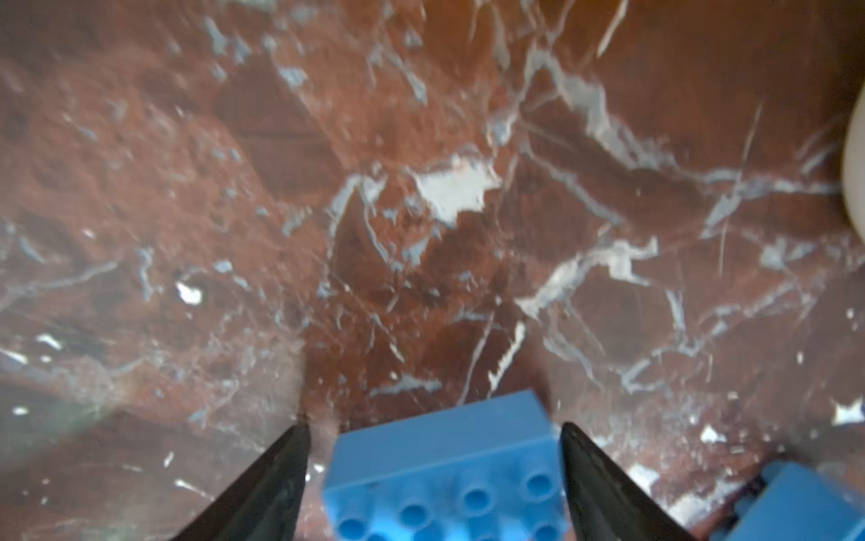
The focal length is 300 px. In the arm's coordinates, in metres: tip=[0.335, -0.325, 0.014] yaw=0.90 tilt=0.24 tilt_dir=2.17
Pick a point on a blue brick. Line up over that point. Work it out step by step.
Blue brick: pixel (444, 463)
Going straight down, the gripper lands at: (428, 444)
Gap right in the picture: about 0.003 m
Gap up in the picture: about 0.006 m, ignoring height (the point only appears below the landing spot because of the viewpoint)
Picture right, in the arm's axes = (cos(yaw), sin(yaw)) = (cos(0.90), sin(0.90)) = (0.622, 0.783)
Picture up, in the arm's axes = (-sin(yaw), cos(yaw)) = (-0.783, 0.622)
Move = gap right * picture right + gap up * picture up = 0.003 * (0.622, 0.783) + 0.006 * (-0.783, 0.622) = (-0.003, 0.006) m
New position = tip + move = (0.335, -0.325) + (-0.003, 0.006) = (0.332, -0.319) m
Length of the move = sqrt((-0.003)^2 + 0.006^2) = 0.007 m
Lined up already (within 0.02 m)? 0.007 < 0.02, so yes
